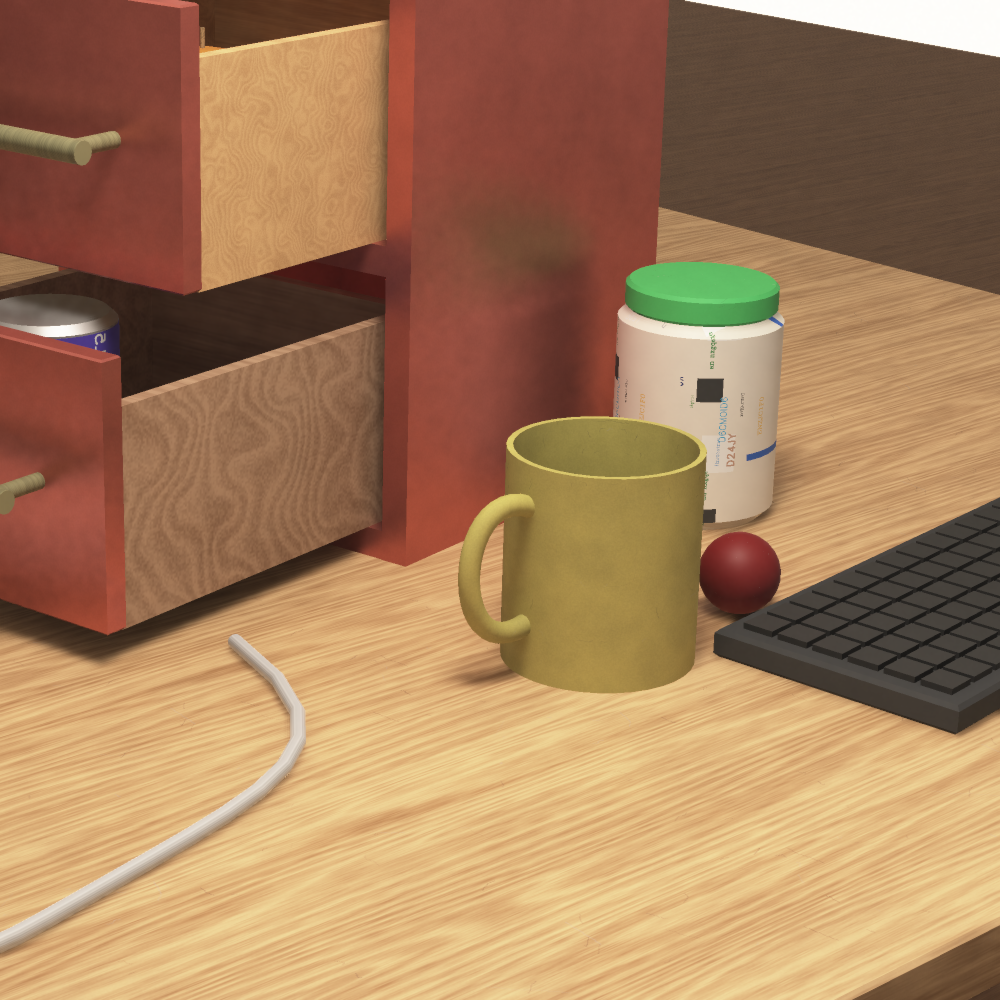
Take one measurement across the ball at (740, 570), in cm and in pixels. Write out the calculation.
Physical size ≈ 3.9 cm
Endpoints: (740, 532), (740, 613)
Apparent size = 613 - 532 = 81 px
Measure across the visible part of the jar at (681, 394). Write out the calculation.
Physical size ≈ 8.7 cm
Endpoints: (614, 391), (778, 399)
Apparent size = √((778 - 614)² + (399 - 391)²) = 164 px
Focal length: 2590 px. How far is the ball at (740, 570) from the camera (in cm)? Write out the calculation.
Depth = focal length × physical size / apparent size = 2590 × 3.9 / 81 = 124.7 cm
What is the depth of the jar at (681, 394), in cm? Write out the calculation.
Depth = focal length × physical size / apparent size = 2590 × 8.7 / 164 = 137.4 cm
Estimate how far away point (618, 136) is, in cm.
137.8
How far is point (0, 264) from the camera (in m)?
1.849
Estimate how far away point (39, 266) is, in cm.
184.7
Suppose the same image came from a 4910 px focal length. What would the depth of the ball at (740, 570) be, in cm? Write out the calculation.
Depth = focal length × physical size / apparent size = 4910 × 3.9 / 81 = 236.4 cm
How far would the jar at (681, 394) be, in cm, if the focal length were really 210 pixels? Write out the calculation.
Depth = focal length × physical size / apparent size = 210 × 8.7 / 164 = 11.1 cm
